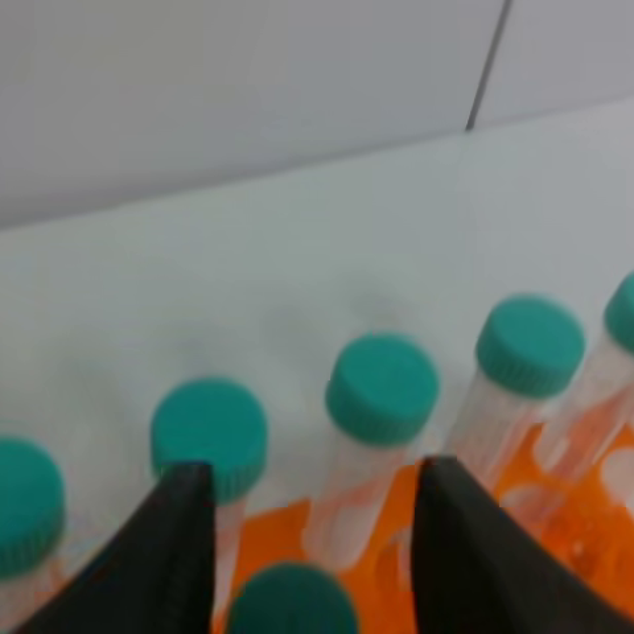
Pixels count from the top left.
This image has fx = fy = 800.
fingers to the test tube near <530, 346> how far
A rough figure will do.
0.06m.
